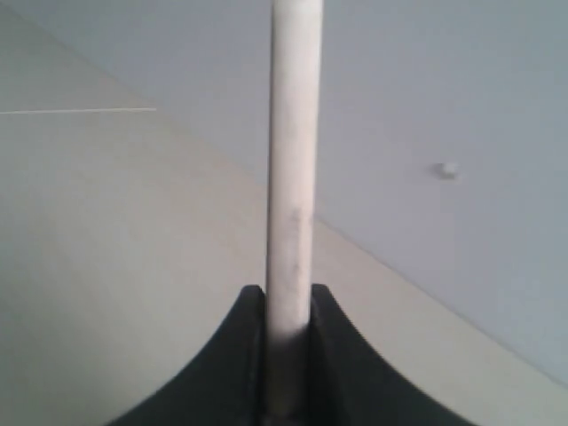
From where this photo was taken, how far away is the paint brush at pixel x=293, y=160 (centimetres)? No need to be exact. 9 centimetres
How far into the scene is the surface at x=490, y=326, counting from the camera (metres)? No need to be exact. 0.41 metres
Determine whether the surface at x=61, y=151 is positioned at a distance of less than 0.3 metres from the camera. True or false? False
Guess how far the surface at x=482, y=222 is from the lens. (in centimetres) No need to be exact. 40 centimetres
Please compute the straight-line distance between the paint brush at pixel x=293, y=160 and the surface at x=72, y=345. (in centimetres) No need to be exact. 28 centimetres
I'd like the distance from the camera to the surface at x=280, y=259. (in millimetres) 90 millimetres
